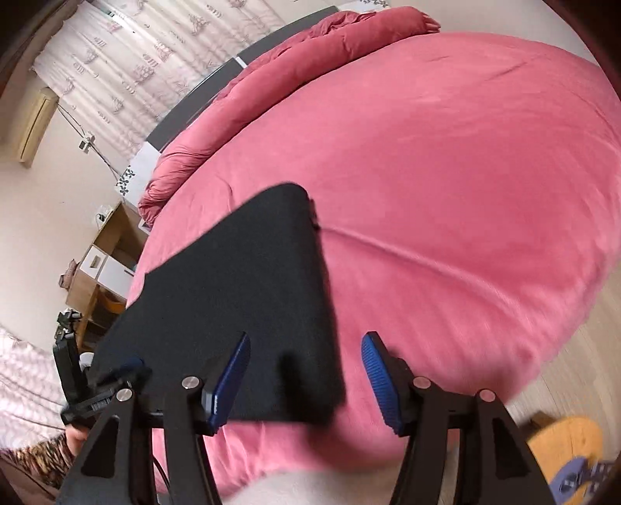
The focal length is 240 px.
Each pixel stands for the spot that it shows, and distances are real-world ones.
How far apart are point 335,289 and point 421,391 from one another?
4.94 inches

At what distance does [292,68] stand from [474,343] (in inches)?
42.57

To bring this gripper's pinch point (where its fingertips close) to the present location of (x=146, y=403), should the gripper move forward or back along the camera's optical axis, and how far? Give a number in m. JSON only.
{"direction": "back", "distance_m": 0.066}

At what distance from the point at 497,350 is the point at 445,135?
0.794 ft

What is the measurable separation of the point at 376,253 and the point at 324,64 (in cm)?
100.7

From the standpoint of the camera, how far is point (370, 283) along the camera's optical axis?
0.575 ft

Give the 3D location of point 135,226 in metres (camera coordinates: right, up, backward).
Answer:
(-1.779, 0.469, -2.016)

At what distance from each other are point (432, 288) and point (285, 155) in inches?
14.48

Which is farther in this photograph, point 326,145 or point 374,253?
point 326,145

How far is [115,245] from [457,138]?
8.598ft

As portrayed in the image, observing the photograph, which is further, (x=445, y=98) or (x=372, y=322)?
(x=445, y=98)

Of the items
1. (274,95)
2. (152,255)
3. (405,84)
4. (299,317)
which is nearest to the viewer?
(299,317)

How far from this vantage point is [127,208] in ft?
6.181

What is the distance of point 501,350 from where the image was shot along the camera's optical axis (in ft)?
0.323

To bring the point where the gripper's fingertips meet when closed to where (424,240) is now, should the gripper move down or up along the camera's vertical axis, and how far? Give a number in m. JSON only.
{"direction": "up", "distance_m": 0.060}

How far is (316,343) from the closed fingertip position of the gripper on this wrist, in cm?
3.6

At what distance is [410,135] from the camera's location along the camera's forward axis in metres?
0.248

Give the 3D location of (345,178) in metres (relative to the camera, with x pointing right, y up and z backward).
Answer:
(0.046, 0.108, -0.264)

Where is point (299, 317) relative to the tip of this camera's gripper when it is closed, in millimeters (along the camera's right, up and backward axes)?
(-6, 2, -49)

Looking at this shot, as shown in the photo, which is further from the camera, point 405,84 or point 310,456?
point 405,84

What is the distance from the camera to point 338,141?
0.330m

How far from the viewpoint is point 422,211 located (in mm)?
182

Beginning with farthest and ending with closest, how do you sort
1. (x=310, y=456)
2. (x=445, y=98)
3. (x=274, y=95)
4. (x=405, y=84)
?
(x=274, y=95)
(x=405, y=84)
(x=445, y=98)
(x=310, y=456)

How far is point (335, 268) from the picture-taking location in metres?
0.201

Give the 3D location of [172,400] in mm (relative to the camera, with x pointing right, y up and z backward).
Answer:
(-45, -44, -64)

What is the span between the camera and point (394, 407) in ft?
0.227

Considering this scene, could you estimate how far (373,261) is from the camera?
0.184 m
